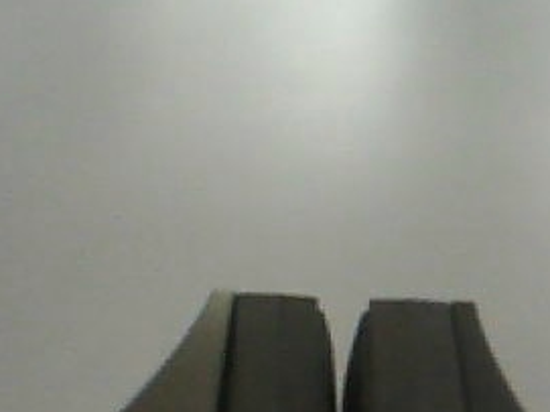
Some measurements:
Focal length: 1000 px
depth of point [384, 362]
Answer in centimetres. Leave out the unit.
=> 11.1
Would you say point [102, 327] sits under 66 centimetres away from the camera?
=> No
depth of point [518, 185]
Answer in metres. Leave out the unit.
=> 1.696
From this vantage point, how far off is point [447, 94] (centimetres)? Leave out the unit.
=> 192.8
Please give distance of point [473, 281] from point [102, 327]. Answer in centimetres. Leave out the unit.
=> 55.7
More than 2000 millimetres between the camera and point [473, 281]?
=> No
